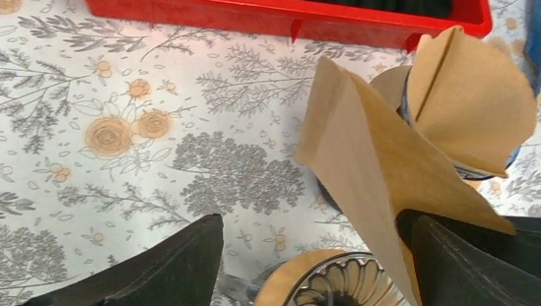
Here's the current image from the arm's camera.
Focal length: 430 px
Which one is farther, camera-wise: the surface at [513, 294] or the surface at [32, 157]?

The surface at [32, 157] is further.

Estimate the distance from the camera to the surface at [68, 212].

Roughly 38.9 centimeters from the viewpoint.

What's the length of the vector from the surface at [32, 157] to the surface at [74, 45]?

~11.5 centimeters

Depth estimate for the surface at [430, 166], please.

Depth: 13.2 centimeters.

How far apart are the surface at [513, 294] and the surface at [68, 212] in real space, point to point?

Straight line: 38.5 centimeters.

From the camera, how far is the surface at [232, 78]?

I'd say 45.6 centimeters.

